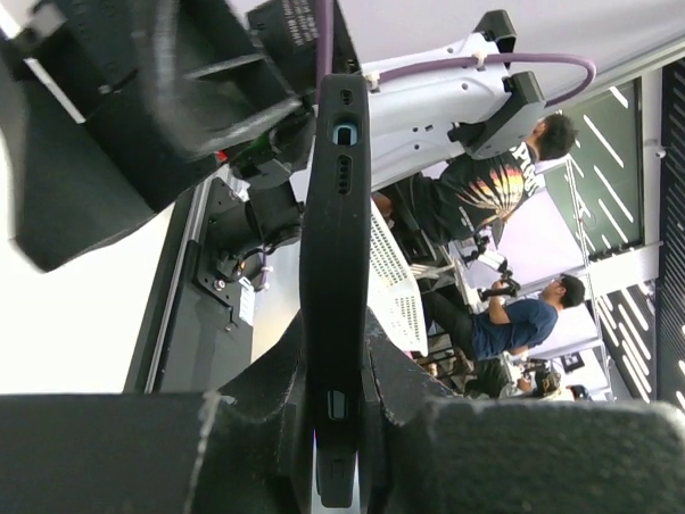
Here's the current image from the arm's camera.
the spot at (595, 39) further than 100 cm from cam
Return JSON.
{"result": false}
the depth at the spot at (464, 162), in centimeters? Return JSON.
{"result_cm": 202.8}
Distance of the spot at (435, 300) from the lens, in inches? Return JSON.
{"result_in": 127.3}
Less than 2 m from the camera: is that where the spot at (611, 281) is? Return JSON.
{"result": false}
